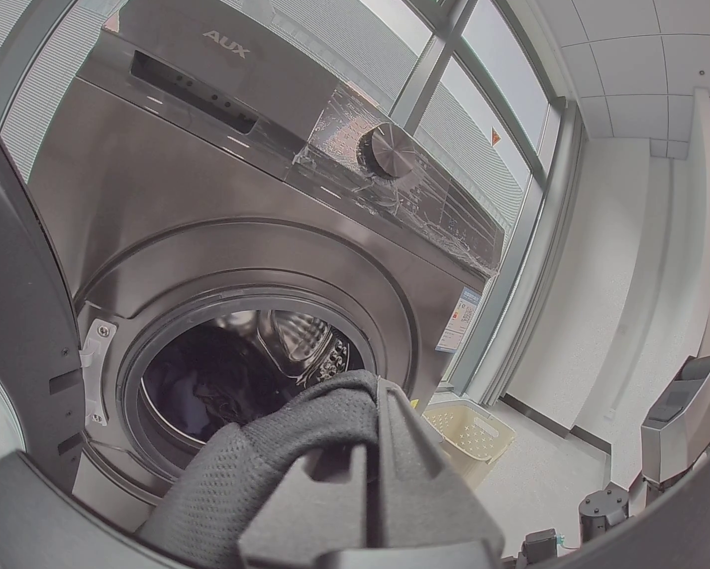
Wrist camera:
camera to the surface at (409, 376) distance pls
397 mm
Does the basket at (473, 437) or the washer at (188, 174) sit farther from the camera?
the basket
Which is further into the scene, the surface at (207, 155) or the surface at (382, 350)?
the surface at (382, 350)
How far into the scene is the surface at (509, 348), counting from the camera?
1834 mm
How far is the basket at (473, 437) from the surface at (509, 348)?
1224 mm
Checking: how far is the surface at (289, 58) from my camera right now?
175 mm
Would you say the surface at (331, 184) is behind the surface at (467, 290), depth-wise, from the camera's view? Reply YES or NO.
NO
I want to know how far the surface at (207, 155) is from the washer at (188, 174).
22 mm
